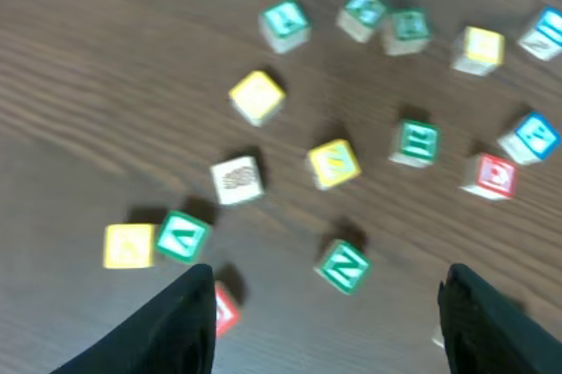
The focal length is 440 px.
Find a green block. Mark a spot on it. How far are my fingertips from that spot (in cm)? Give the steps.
Where the fingertips would meet: at (321, 290), depth ≈ 9.5 cm
Green block: at (344, 267), depth ≈ 33.0 cm
Forward = object depth − fingertip depth = 33.0 − 9.5 = 23.5 cm
Right of the fingertips ≈ 1.5 cm
Down from the fingertips ≈ 6.6 cm
Distance = √(forward² + right² + down²) = √(23.5² + 1.5² + 6.6²) = 24.5 cm
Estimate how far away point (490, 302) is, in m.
0.075
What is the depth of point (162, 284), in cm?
33.9
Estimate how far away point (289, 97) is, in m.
0.386
